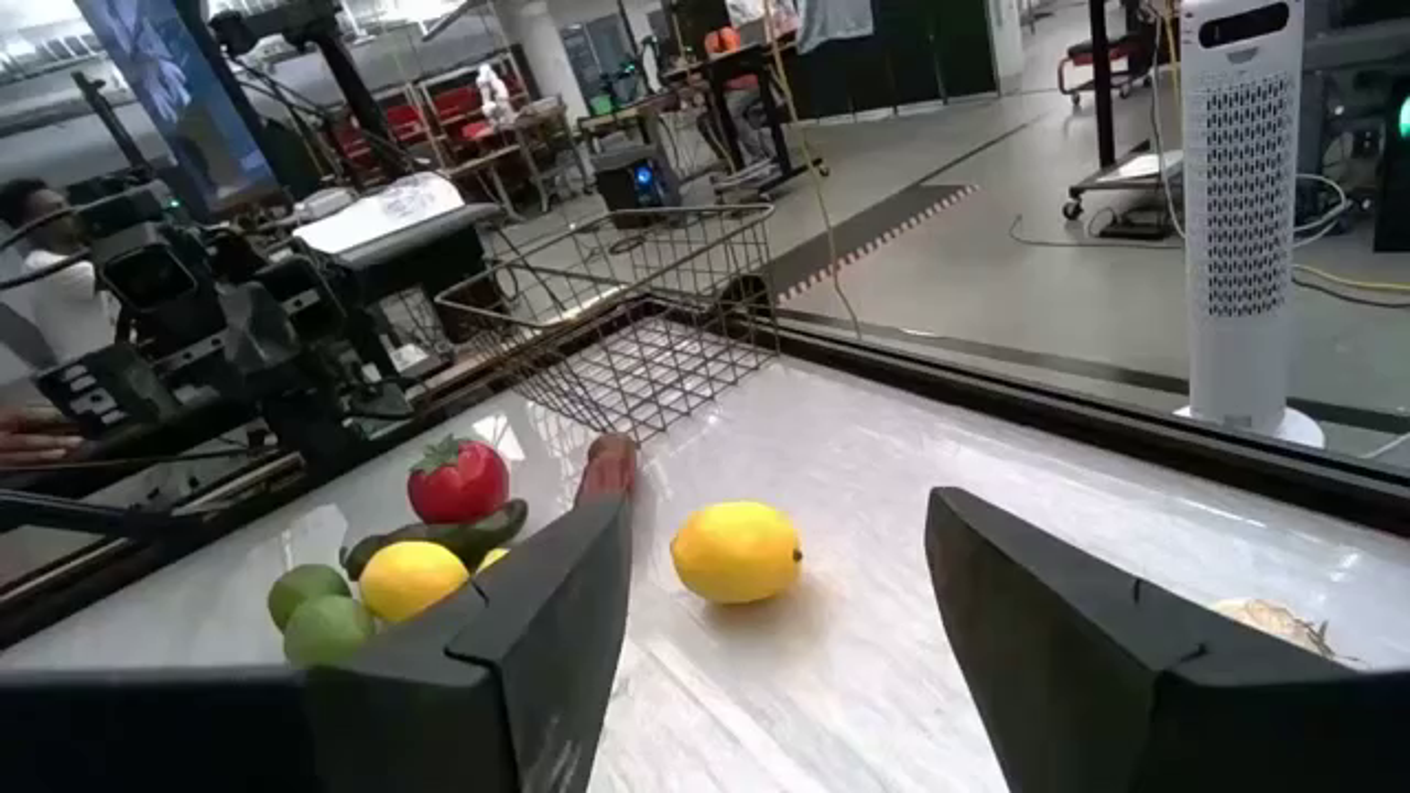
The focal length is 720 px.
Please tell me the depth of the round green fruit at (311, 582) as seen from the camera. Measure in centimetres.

The camera is 44.9 centimetres from the round green fruit at (311, 582).

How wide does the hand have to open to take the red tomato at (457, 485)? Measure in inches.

Something like 2.6 inches.

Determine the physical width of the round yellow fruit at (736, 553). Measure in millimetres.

The round yellow fruit at (736, 553): about 65 millimetres.

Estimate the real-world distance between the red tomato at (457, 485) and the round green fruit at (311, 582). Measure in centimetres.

I get 10.4 centimetres.

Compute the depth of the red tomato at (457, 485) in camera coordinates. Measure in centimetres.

Approximately 48.5 centimetres.

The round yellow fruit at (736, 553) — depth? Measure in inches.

Estimated at 13.6 inches.

